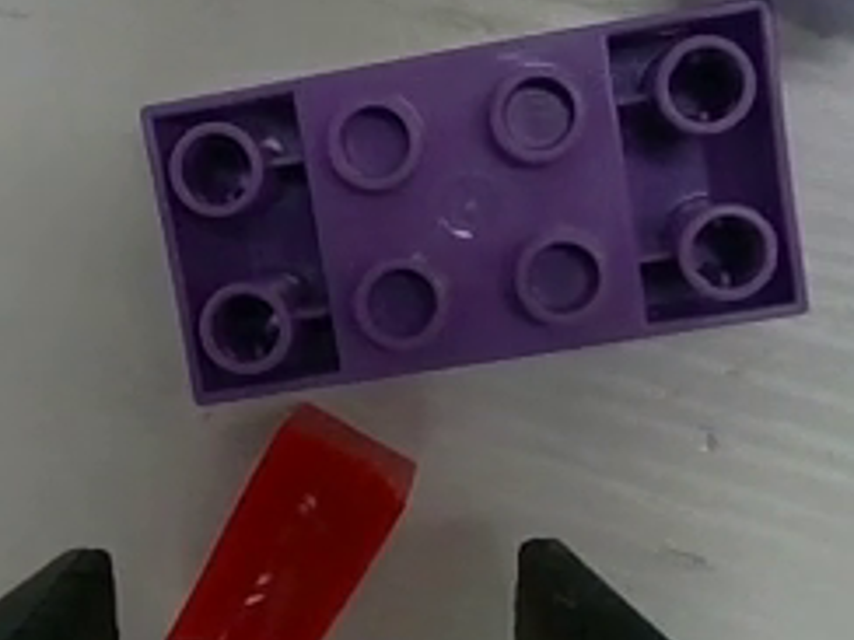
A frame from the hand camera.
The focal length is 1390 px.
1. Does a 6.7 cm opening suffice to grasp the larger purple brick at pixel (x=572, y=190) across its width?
yes
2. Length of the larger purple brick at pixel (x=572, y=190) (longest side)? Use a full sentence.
The span of the larger purple brick at pixel (x=572, y=190) along its longest direction is 6.3 cm.
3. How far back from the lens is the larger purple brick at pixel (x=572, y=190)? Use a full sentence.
Relative to the camera, the larger purple brick at pixel (x=572, y=190) sits at a depth of 13.7 cm.
